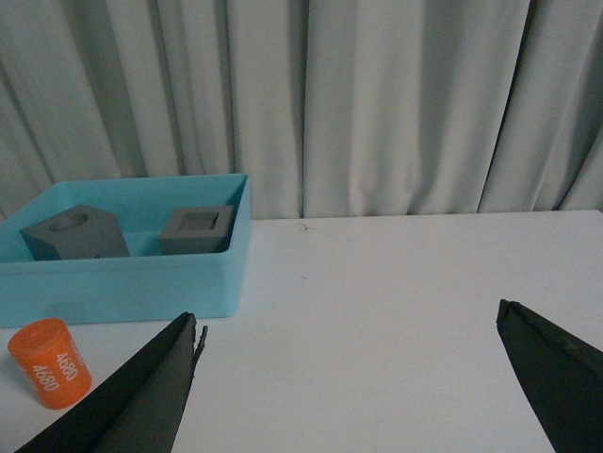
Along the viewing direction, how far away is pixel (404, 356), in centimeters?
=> 42.4cm
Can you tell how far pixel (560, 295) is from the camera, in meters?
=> 0.506m
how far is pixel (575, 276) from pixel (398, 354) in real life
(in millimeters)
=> 320mm
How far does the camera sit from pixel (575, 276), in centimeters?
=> 54.2cm
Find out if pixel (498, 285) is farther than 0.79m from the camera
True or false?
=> false
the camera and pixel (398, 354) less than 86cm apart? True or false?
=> true
